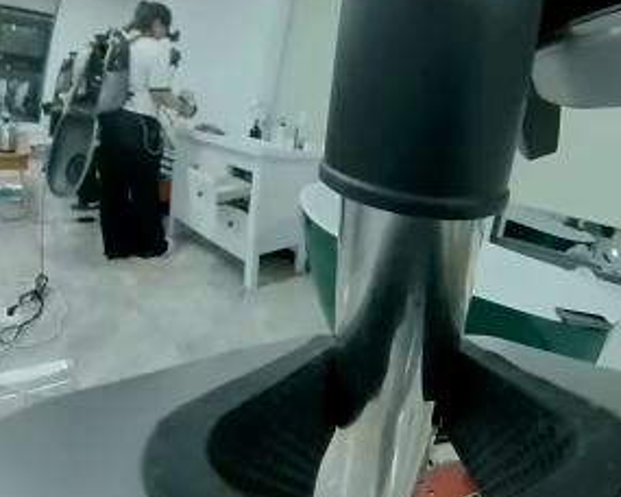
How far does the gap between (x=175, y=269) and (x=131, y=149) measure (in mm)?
716

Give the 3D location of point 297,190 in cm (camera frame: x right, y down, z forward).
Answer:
(-8.0, -32.8, 189.3)

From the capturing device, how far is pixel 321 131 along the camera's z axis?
2.141 meters

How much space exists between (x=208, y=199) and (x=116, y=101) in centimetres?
72.0

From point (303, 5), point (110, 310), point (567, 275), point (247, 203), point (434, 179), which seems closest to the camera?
point (434, 179)

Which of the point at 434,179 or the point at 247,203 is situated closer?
the point at 434,179

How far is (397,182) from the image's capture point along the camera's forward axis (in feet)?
0.192

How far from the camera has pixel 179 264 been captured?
80.23 inches

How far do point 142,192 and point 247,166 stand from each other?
2.230 ft

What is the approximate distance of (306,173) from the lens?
1887 millimetres

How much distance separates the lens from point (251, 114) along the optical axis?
218.3 centimetres

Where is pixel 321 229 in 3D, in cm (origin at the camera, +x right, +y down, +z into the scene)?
(3.5, -6.0, 109.7)

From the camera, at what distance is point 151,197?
194.2 cm

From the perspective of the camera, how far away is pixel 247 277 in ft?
6.135

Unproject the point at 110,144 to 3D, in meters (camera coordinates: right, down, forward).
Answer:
(-1.115, -0.511, 1.680)

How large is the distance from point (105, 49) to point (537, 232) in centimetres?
258.9

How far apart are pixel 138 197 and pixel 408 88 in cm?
212.9

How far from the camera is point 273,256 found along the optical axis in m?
2.334

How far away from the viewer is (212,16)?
264.4 cm

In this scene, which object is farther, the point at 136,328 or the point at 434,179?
the point at 136,328

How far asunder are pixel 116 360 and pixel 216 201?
805mm

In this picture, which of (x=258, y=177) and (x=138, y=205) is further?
(x=138, y=205)

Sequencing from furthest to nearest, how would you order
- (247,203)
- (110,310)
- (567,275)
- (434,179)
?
(247,203) > (110,310) > (567,275) > (434,179)
